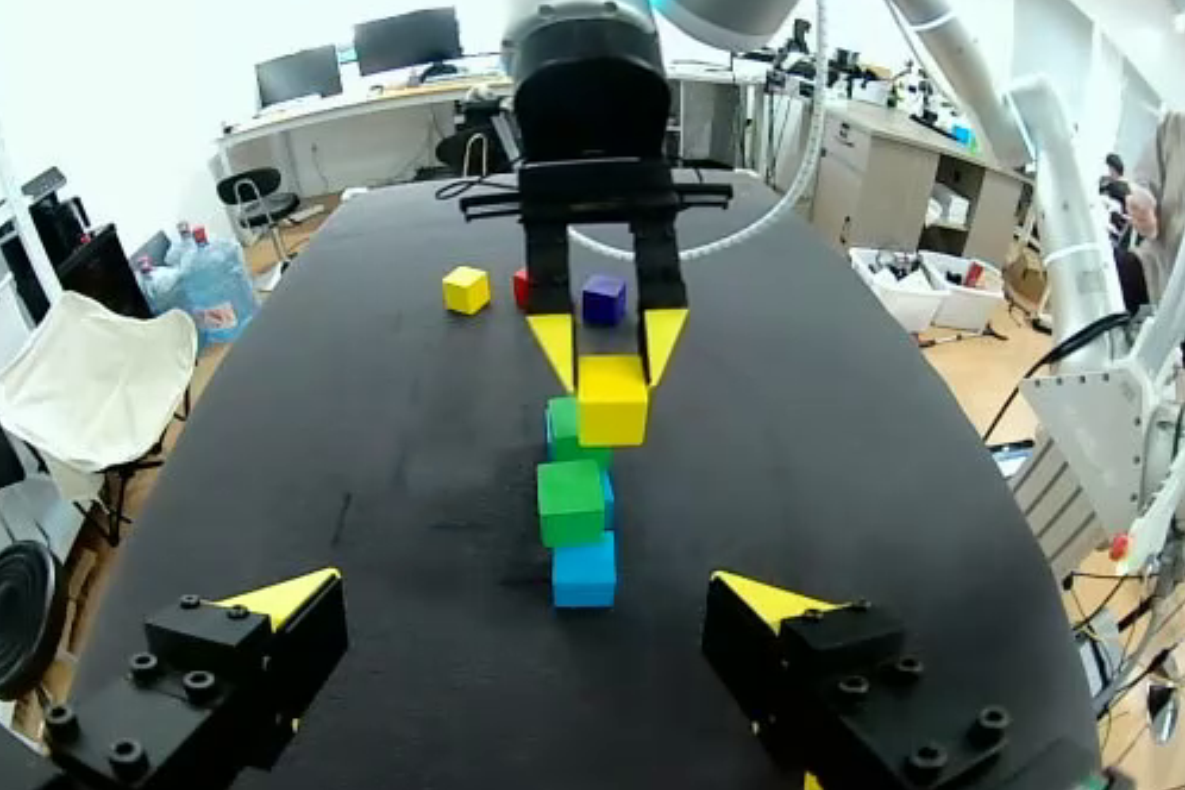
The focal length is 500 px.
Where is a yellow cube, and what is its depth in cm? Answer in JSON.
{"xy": [612, 386], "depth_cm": 22.1}
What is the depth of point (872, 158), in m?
1.420
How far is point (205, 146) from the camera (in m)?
2.234
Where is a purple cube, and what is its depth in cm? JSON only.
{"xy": [603, 289], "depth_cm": 41.3}
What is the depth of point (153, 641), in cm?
5.8
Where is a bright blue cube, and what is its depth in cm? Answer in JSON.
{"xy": [581, 565], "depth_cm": 23.3}
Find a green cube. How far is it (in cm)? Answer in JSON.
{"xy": [572, 491], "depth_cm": 23.3}
